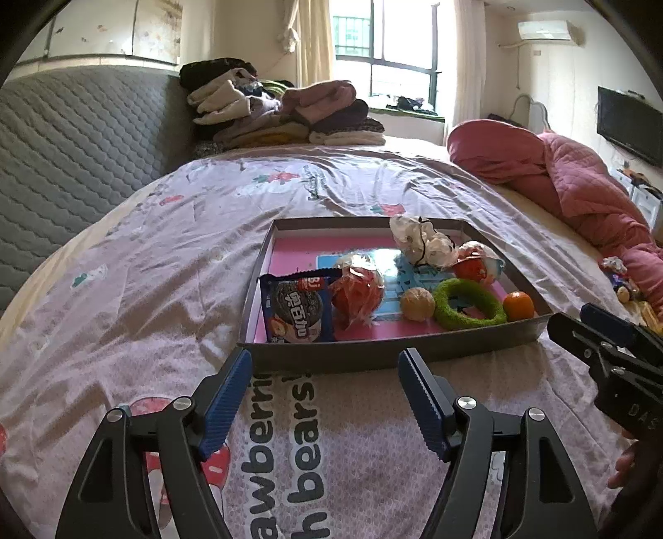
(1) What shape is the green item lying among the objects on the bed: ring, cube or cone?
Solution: Ring
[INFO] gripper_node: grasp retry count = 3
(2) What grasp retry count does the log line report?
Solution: The log line reports a grasp retry count of 3.
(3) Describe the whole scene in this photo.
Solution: A bedroom is seen past the dark jaws of a gripper, with a tray of assorted items resting on a patterned bedsheet. Folded clothes are piled near a bright window, and a pink quilt lies bunched up on the right. A screen and an air conditioner are mounted on the far wall.
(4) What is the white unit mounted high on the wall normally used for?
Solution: It is normally used to cool the air in a room.
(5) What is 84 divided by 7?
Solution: It is 12
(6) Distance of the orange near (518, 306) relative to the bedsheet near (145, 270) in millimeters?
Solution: 455 mm
